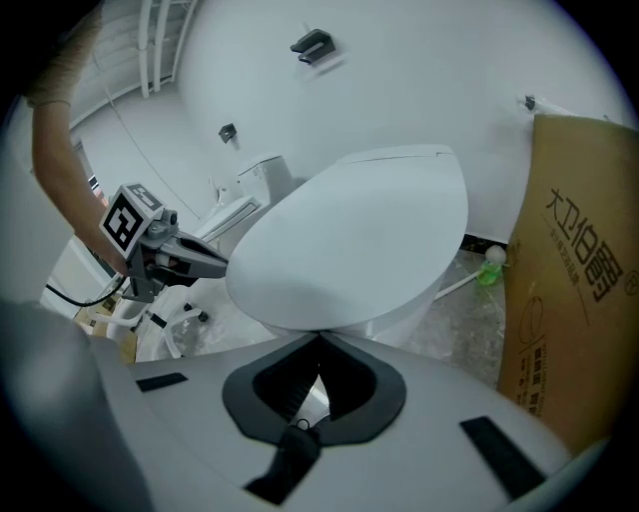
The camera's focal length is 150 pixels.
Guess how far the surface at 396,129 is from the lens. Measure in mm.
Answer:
About 485mm.
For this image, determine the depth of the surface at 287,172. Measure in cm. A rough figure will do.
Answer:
83cm from the camera.
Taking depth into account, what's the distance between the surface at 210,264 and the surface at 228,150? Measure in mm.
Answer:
Estimated: 1852mm.
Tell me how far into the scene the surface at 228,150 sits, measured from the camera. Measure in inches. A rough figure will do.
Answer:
It's 52in away.
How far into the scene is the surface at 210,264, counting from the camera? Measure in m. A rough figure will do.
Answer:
Approximately 0.19m.
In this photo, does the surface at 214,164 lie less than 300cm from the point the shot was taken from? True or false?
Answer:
True.
